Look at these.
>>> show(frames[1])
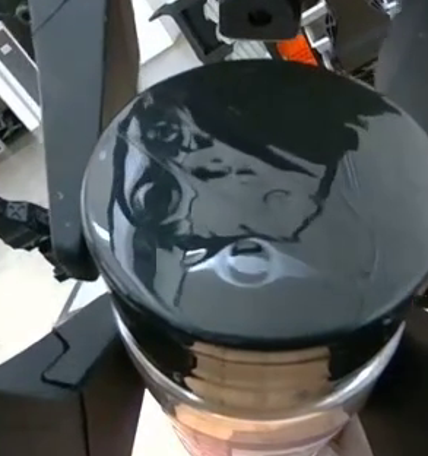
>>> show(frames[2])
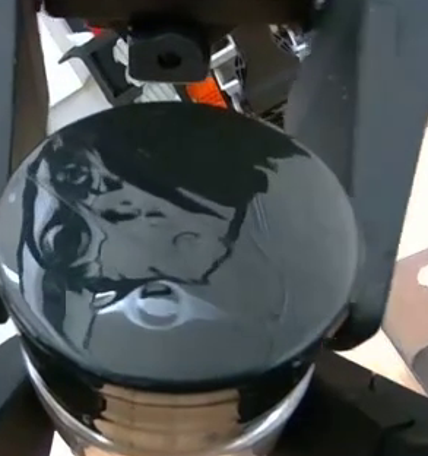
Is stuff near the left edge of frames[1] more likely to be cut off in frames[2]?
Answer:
yes
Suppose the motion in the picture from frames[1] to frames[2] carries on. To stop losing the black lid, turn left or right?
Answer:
left
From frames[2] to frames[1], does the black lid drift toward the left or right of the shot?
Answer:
right
